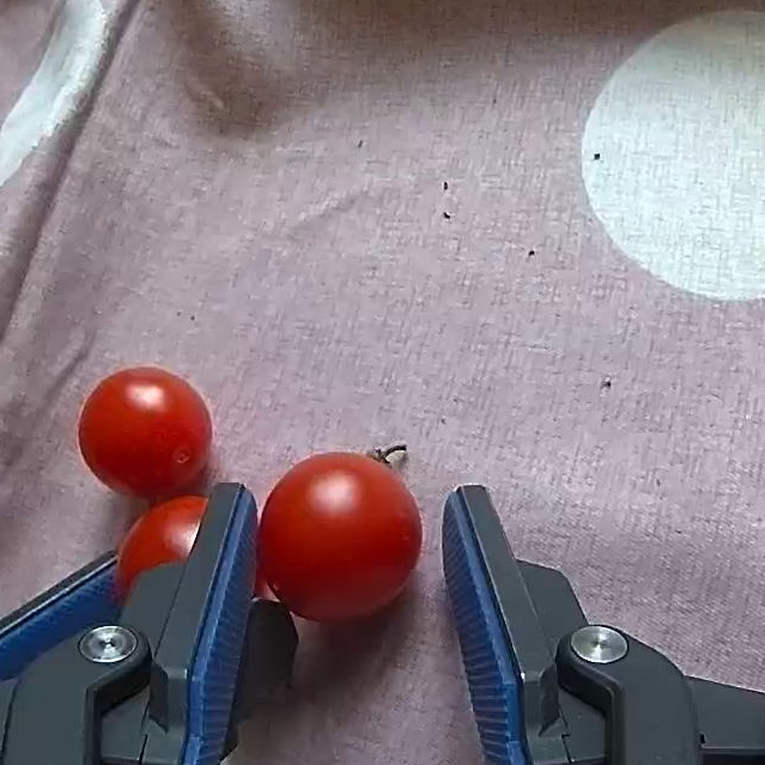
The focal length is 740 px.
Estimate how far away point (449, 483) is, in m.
0.136
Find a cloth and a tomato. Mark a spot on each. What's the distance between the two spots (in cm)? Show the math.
Cloth: pixel (674, 17), depth ~ 15.1 cm
Tomato: pixel (143, 423), depth ~ 14.2 cm
Gap across the image ~ 14.9 cm
Depth gap = 15.1 - 14.2 = 0.9 cm
Total distance = sqrt(gap across the image**2 + depth gap**2) = sqrt(14.9**2 + 0.9**2) = 14.9 cm
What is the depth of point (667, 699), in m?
0.068
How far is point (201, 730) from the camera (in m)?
0.071
